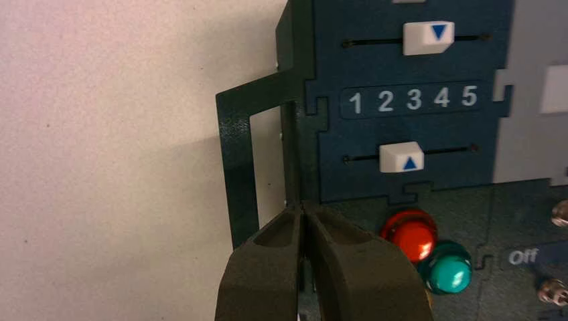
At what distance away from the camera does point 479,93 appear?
14.7 centimetres

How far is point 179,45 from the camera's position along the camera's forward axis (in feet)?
0.666

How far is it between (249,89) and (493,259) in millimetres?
176

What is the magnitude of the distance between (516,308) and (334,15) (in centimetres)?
21.5

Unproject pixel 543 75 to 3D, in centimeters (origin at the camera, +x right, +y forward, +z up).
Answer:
(13.5, 14.9, 4.5)

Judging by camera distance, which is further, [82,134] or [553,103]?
[82,134]

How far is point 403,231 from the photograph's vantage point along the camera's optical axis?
15.5 centimetres

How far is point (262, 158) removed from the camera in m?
0.225

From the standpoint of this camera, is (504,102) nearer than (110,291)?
Yes

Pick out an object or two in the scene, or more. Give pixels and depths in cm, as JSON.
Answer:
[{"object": "handle", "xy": [241, 168], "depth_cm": 14.4}, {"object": "sliders", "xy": [400, 158], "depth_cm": 13.6}]

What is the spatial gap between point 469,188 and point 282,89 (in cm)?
11.8

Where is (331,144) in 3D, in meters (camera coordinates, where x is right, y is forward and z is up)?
(0.024, 0.145, 0.008)

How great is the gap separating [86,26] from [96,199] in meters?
0.126

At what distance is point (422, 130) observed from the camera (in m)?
0.149

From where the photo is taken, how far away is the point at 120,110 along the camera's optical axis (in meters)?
0.210

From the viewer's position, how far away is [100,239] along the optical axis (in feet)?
0.762

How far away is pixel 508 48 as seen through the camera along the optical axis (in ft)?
0.470

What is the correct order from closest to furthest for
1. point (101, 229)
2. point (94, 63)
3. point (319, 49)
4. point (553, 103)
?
point (319, 49) < point (553, 103) < point (94, 63) < point (101, 229)
